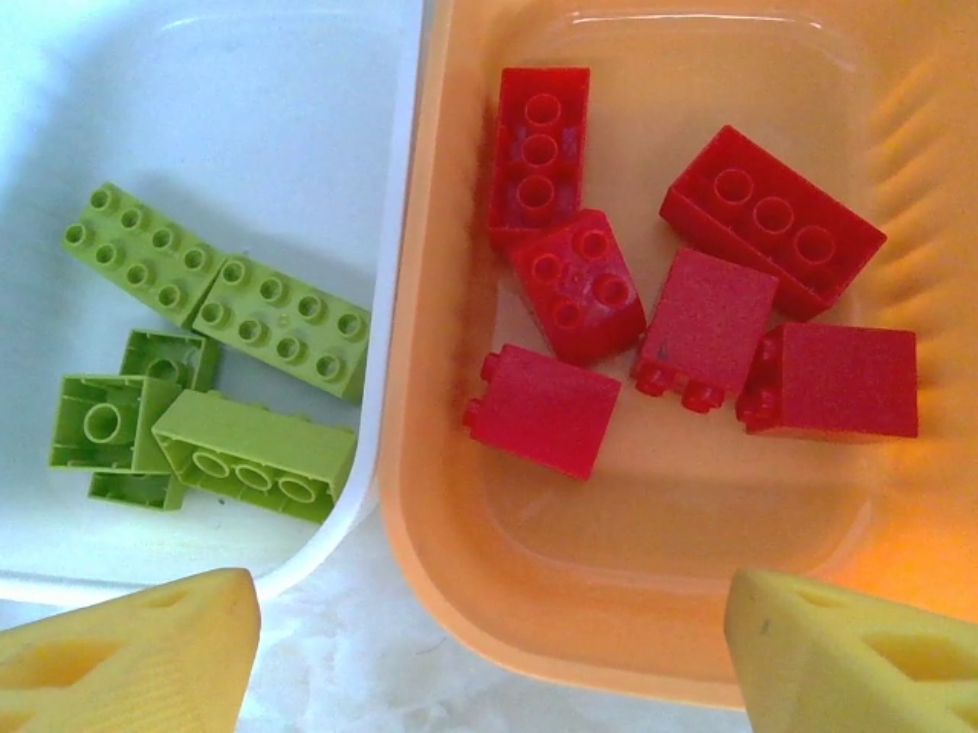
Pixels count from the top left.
If the lime green studded plastic brick at x=119, y=237 were pushed directly toward the centre of the photo, which way would it move in the image, left or right? Return JSON. -> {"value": "right"}
If you extend the line from the lime green studded plastic brick at x=119, y=237 through the red lego at x=738, y=205 beyond the red lego at x=738, y=205, does it keep heading right or left horizontally? Return JSON. -> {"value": "right"}
